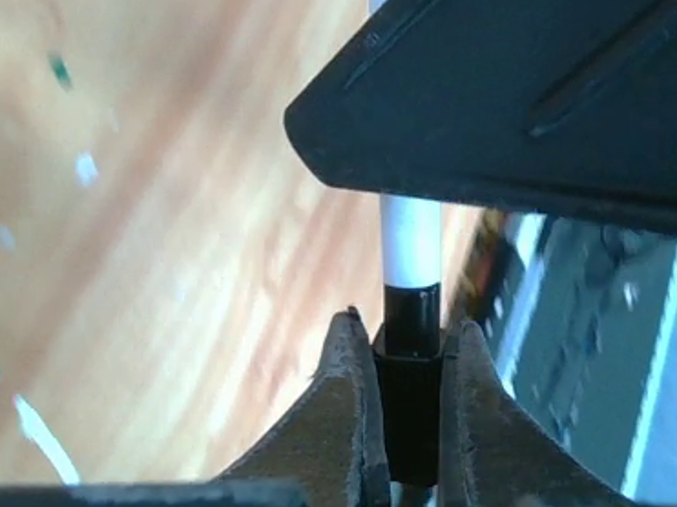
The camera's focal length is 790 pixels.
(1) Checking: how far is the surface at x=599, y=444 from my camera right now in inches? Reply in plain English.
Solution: About 13.6 in from the camera.
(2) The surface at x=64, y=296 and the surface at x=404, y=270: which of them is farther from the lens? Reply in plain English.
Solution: I'd go with the surface at x=64, y=296.
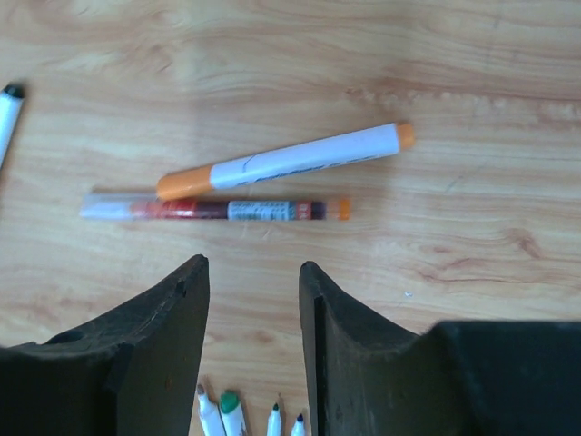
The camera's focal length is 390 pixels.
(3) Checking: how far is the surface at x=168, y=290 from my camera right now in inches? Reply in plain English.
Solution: About 4.0 in from the camera.
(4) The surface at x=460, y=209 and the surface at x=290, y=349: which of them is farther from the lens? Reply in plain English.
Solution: I'd go with the surface at x=290, y=349.
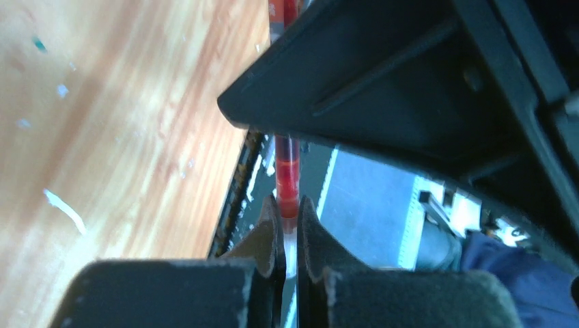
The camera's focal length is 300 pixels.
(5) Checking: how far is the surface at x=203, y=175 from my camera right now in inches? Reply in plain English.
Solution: About 9.7 in from the camera.
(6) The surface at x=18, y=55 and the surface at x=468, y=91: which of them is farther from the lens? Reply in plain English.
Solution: I'd go with the surface at x=18, y=55.
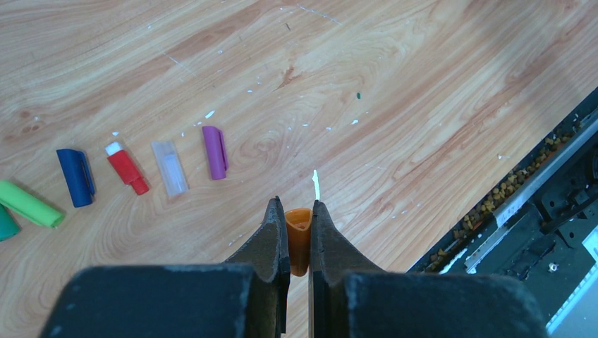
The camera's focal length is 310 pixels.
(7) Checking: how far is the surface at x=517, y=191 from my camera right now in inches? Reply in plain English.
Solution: About 12.8 in from the camera.
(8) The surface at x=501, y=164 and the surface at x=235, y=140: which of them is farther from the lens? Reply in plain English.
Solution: I'd go with the surface at x=501, y=164.
